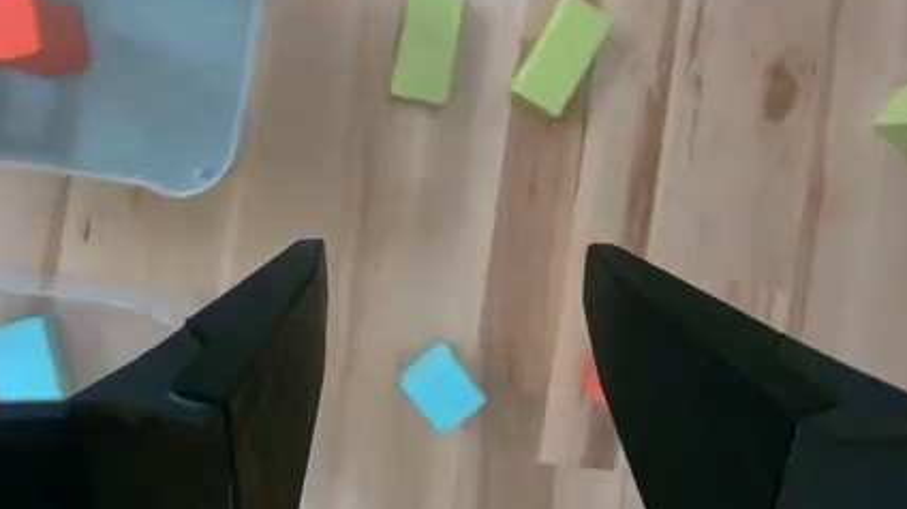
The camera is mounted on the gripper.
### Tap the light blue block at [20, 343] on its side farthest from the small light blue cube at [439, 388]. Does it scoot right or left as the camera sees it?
right

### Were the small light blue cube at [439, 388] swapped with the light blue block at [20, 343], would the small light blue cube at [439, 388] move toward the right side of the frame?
no

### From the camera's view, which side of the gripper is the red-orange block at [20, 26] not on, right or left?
right

